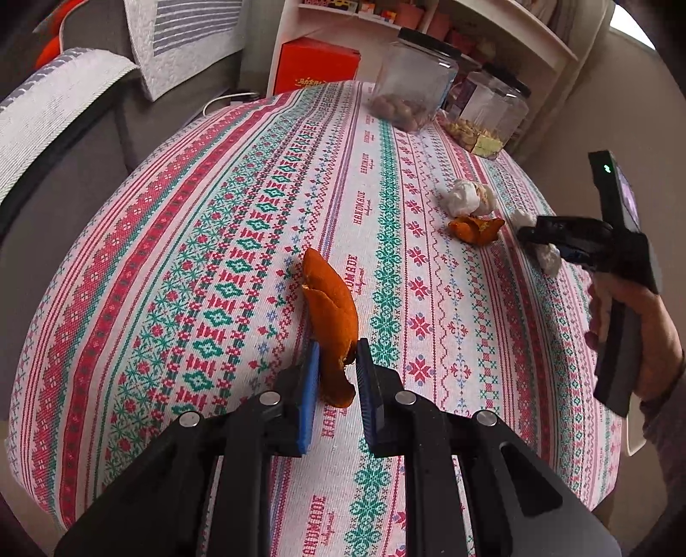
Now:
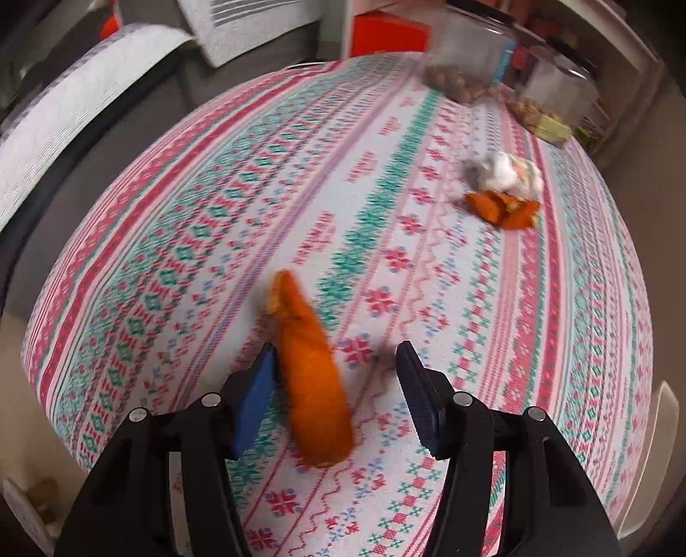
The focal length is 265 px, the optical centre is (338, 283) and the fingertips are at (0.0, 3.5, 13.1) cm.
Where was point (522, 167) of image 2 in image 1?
[482, 191]
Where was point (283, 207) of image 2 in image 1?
[313, 239]
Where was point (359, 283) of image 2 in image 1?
[400, 315]
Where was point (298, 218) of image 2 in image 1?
[330, 261]
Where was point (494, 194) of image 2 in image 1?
[468, 218]
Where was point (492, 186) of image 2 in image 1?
[464, 211]
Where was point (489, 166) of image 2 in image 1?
[460, 195]
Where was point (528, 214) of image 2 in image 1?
[495, 230]
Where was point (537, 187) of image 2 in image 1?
[495, 205]
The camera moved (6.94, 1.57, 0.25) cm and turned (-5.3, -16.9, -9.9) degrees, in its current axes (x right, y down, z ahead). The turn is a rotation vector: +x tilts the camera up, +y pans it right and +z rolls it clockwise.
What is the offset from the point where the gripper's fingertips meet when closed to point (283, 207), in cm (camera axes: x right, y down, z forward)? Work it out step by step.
Match in image 1: (313, 239)
Lens distortion: small
With the camera's turn undone = (313, 239) rotated by (5.3, 16.9, 9.9) degrees = (403, 215)
Parallax in x = 403 - 283 = 120 px
Pixels from centre = 403 - 338 = 65 px
Depth = (focal length × move right - pixels from centre × move ahead) / parallax = (265 × 6.94 - 65 × 0.25) / 120 = (1839.1 - 16.25) / 120 = 1822.85 / 120 = 15.2 cm
Right of the camera ≈ -3.3 cm
Down from the camera ≈ -4.6 cm
From the fingertips = (right, down, depth) - fingertips = (-3.3, -4.6, 15.2) - (0.0, 3.5, 13.1) = (-3.3, -8.1, 2.1) cm
Between the fingers? no
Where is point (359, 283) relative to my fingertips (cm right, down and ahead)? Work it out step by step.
Match in image 1: (400, 315)
Lens distortion: small
With the camera's turn undone = (400, 315) rotated by (5.3, 16.9, 9.9) degrees = (485, 311)
Parallax in x = 485 - 359 = 126 px
Pixels from centre = 485 - 338 = 147 px
Depth = (focal length × move right - pixels from centre × move ahead) / parallax = (265 × 6.94 - 147 × 0.25) / 126 = (1839.1 - 36.75) / 126 = 1802.35 / 126 = 14.3 cm
Right of the camera = (x - centre x) × depth / focal length = (359 - 338) × 14.3 / 265 = 1.1 cm
Down from the camera = (y - centre y) × depth / focal length = (283 - 283) × 14.3 / 265 = 0.0 cm
From the fingertips = (right, down, depth) - fingertips = (1.1, 0.0, 14.3) - (0.0, 3.5, 13.1) = (1.1, -3.5, 1.2) cm
Between the fingers? no
